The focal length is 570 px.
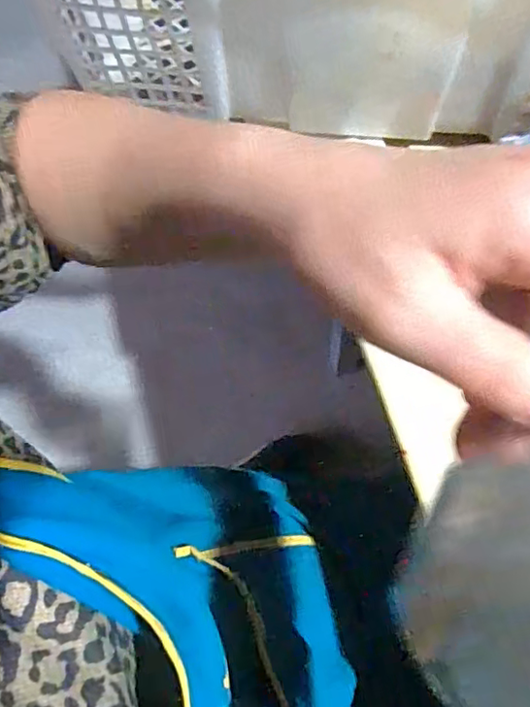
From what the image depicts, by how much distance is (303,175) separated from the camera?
17.9 centimetres

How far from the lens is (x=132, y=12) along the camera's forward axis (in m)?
0.371

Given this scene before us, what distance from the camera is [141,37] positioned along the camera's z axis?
391 mm

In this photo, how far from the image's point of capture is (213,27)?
380 mm

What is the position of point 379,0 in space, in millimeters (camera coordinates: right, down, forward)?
(72, -214, 341)

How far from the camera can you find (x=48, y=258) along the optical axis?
330mm

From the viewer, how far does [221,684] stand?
1.083 feet

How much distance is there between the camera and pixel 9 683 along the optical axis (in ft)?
0.781

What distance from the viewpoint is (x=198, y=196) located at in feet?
0.698

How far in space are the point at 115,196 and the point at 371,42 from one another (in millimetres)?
231

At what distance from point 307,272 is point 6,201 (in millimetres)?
187

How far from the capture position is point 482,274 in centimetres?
15.0

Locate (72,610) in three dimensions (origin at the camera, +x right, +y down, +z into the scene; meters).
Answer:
(-0.083, 0.114, 0.265)

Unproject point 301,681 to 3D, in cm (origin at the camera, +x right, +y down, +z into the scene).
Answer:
(2.9, 22.8, 40.1)
